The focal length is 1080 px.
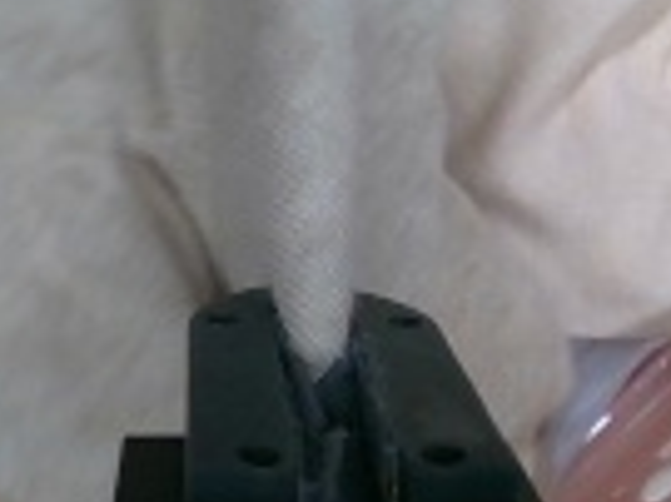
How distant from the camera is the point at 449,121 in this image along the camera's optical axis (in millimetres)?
170

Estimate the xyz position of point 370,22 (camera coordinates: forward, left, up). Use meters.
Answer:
(0.121, -0.003, 0.025)

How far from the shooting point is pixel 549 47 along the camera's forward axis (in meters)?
0.17

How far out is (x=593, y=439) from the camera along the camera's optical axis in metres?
0.18

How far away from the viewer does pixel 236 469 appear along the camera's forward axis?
0.258ft

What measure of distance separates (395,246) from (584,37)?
0.06 m

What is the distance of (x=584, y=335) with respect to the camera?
17.4 centimetres

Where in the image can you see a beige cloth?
[32, 106]

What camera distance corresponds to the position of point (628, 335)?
17.3 cm

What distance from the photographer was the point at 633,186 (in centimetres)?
16.9

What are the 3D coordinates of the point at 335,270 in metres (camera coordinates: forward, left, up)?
(0.114, 0.000, -0.002)

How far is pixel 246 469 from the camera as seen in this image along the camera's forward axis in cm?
7.9
